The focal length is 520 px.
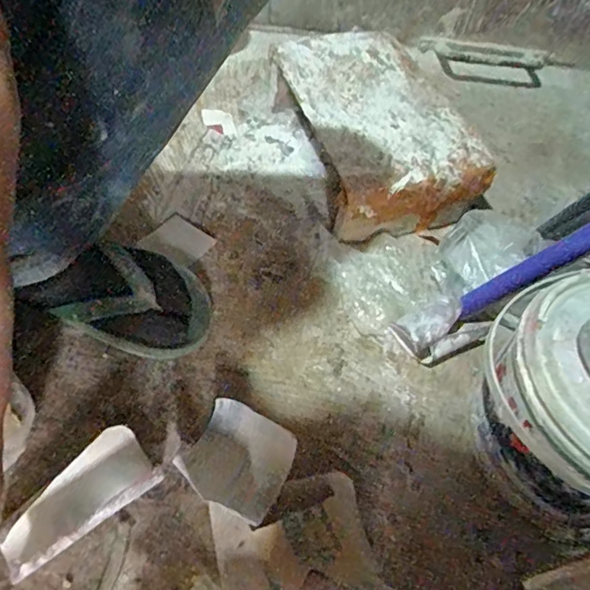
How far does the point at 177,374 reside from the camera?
47.4 cm

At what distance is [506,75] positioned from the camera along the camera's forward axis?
2.713 feet

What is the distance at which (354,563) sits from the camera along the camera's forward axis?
0.40 meters

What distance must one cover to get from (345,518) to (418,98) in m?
0.47

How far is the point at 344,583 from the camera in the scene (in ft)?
1.27

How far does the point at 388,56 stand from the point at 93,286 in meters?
0.46

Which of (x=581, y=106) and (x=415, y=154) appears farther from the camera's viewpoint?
(x=581, y=106)

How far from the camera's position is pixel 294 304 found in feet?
1.76

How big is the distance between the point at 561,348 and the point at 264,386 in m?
0.25

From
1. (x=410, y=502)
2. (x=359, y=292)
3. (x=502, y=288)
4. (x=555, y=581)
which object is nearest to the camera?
(x=555, y=581)

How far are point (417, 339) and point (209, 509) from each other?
231 millimetres

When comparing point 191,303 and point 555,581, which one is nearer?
point 555,581

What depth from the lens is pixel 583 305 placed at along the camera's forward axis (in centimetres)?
40.2

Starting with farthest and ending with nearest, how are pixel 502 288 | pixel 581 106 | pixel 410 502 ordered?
pixel 581 106 → pixel 502 288 → pixel 410 502

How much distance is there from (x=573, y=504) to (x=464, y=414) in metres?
0.12

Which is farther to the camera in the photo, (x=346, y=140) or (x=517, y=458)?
(x=346, y=140)

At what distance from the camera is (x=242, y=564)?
0.39 metres

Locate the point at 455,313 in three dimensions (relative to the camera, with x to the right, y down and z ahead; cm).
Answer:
(15.7, 1.8, 51.0)

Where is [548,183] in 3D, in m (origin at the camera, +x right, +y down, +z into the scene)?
(0.346, -0.153, 0.713)

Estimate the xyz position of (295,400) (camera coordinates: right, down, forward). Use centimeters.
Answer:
(0.0, 9.5, 47.2)

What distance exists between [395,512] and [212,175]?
423 millimetres

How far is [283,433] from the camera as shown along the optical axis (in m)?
0.41

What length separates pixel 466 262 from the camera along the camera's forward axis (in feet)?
1.85
